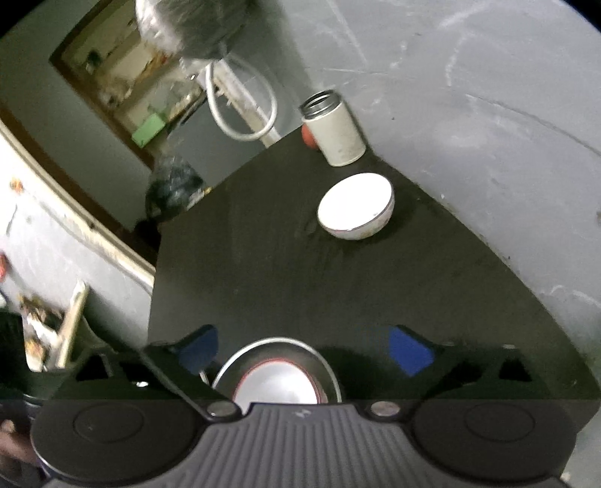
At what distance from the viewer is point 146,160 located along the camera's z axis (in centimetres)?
176.7

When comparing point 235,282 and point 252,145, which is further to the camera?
point 252,145

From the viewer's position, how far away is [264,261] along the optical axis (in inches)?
14.72

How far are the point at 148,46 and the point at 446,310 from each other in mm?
2291

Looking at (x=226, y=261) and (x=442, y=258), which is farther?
(x=226, y=261)

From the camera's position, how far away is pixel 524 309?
17.0 cm

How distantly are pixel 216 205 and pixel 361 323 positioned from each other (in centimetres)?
44.9

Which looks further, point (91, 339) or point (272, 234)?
point (91, 339)

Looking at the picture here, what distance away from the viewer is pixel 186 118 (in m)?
1.019

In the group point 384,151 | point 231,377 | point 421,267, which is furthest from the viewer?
point 384,151

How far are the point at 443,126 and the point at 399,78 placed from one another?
0.184ft

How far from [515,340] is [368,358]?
0.125 meters

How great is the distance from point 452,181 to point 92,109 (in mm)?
2249

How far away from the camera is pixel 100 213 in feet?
2.932

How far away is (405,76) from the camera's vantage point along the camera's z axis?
0.179 metres

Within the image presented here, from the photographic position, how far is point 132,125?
1640mm

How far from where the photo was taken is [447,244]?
24.5 centimetres

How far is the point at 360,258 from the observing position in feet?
0.960

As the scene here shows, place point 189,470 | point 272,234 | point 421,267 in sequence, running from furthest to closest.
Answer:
point 272,234 → point 421,267 → point 189,470

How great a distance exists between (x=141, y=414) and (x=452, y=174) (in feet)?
0.880

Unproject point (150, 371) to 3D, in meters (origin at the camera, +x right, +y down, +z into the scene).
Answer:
(-0.046, 0.034, 0.067)

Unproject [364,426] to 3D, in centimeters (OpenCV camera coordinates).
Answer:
(1.1, 3.3, 4.7)

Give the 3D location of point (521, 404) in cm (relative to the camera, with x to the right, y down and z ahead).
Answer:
(5.3, 3.7, 4.6)
